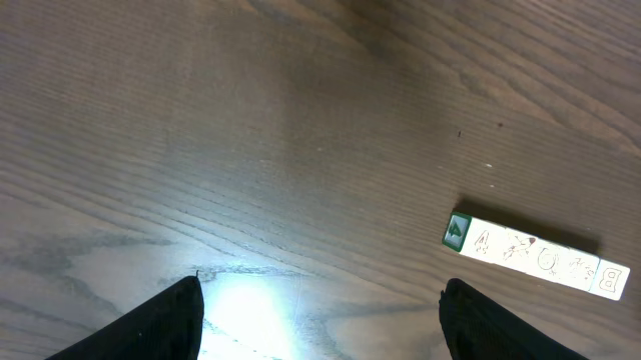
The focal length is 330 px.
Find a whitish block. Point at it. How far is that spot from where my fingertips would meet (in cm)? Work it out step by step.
Where the fingertips would meet: at (319, 295), depth ≈ 9.5 cm
Whitish block: at (613, 273), depth ≈ 26.6 cm
Ahead = object depth − fingertip depth = 26.6 − 9.5 = 17.1 cm
Right of the fingertips ≈ 24.2 cm
Down from the fingertips ≈ 4.3 cm
Total distance = √(ahead² + right² + down²) = √(17.1² + 24.2² + 4.3²) = 29.9 cm
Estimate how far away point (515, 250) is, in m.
0.251
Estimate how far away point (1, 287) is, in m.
0.224
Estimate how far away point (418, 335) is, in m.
0.276
